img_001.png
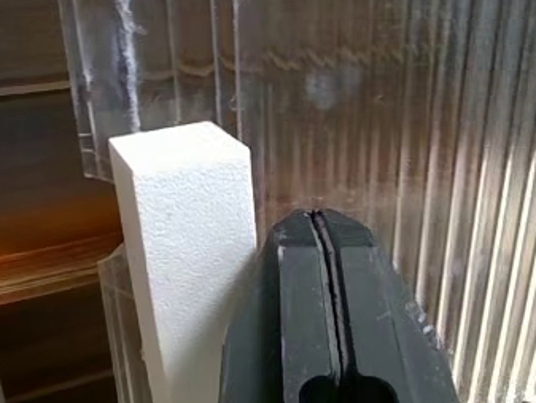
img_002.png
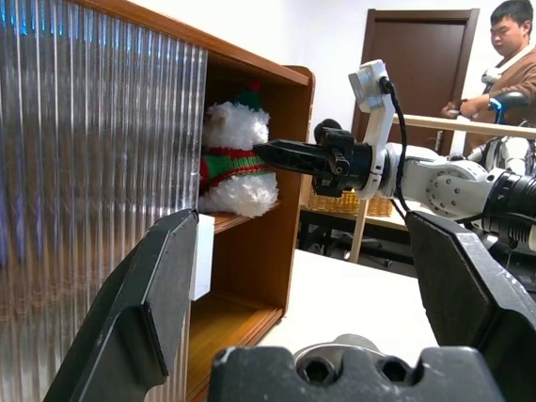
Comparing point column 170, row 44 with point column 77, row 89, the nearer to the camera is point column 77, row 89.
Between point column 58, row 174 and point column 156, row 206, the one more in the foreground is point column 58, row 174.
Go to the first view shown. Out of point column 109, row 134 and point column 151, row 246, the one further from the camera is point column 109, row 134.
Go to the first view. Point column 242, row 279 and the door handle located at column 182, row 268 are 0.4 inches apart.
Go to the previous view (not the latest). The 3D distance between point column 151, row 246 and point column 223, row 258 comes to 0.4 inches.
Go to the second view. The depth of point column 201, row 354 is 15.9 inches.
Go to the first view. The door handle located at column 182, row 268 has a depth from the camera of 3.8 inches.
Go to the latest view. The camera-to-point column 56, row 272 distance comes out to 7.9 inches.
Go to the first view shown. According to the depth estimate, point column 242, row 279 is 3.9 inches from the camera.
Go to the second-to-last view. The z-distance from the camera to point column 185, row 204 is 3.7 inches.
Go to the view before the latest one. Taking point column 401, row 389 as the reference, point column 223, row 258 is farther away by 1.2 inches.
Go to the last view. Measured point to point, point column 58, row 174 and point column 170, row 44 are 4.4 inches apart.
